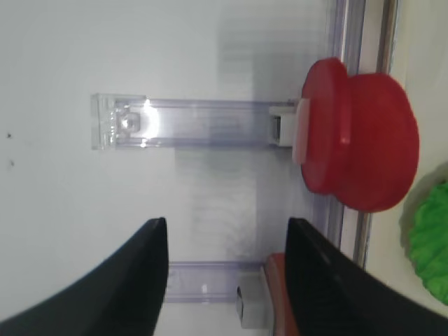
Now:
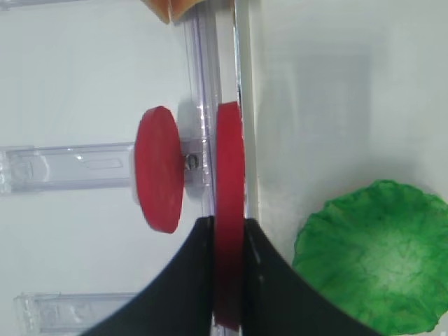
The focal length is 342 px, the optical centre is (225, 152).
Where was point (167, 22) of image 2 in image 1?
out of view
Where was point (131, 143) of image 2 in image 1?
[255, 102]
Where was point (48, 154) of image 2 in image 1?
[160, 106]
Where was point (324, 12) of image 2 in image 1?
out of view
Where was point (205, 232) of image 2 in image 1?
on the gripper
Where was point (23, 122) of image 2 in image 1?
[137, 68]
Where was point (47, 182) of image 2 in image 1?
[155, 137]
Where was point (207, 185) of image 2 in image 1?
hidden
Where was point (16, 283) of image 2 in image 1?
[101, 248]
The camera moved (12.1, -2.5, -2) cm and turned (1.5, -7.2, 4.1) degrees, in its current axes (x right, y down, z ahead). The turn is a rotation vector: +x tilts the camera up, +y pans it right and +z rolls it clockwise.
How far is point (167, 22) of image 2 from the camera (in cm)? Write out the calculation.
In image 1: out of view, so can't triangulate
Depth by eye: about 22.6 cm
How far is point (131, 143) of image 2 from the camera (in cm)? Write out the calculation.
In image 1: (255, 102)
Lens distortion: small
With the camera's turn undone = (255, 102) rotated by (-1.5, 7.2, -4.1) degrees = (295, 107)
Disparity in x = 295 - 131 = 164 px
Pixels from centre = 295 - 225 = 70 px
Depth = (focal length * move right - pixels from centre * move ahead) / disparity = (342 * 12.1 - 70 * (-2)) / 164 = (4138.2 - (-140)) / 164 = 4278.2 / 164 = 26.1 cm
